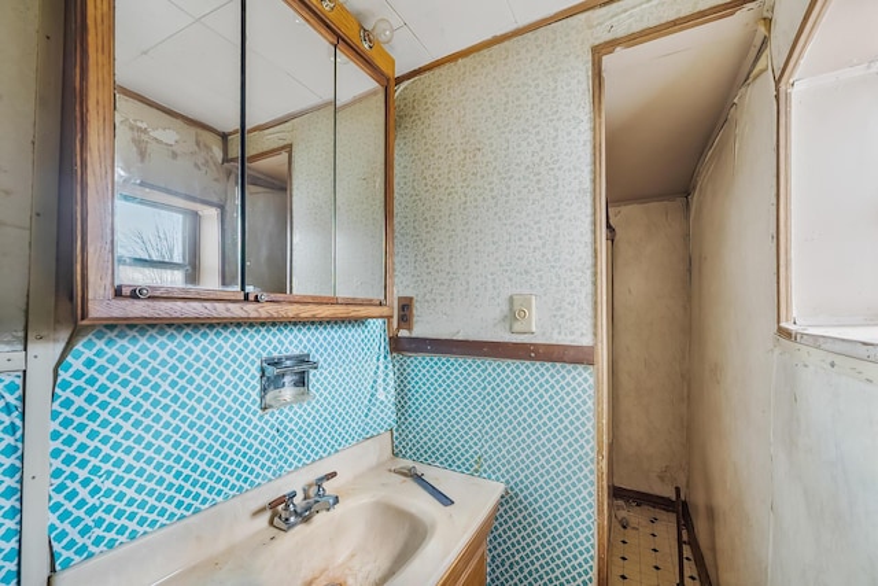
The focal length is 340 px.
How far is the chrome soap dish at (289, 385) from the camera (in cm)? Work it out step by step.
Opposite edges: (260, 367), (318, 367)
Physical size ≈ 15.2 cm
Apparent size = 318 − 260 = 58 px
Distance = focal length × physical size ÷ apparent size = 340 × 15.2 ÷ 58 = 89.1 cm
